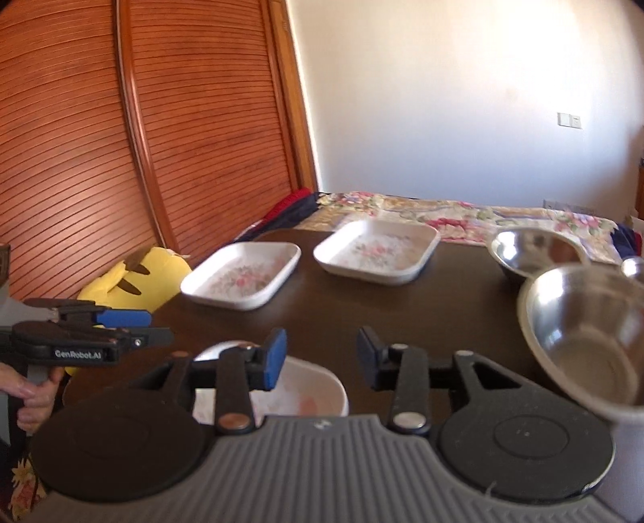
distance from camera to the point at column 446, row 116? I need it in cm. Round it.
about 167cm
If I'm looking through this camera, how far away is the point at column 283, row 320? I need it in cm. Round it.
about 30cm
The point at column 503, row 462 and the point at column 225, row 265: which one is nearer to the camera?
the point at column 503, row 462
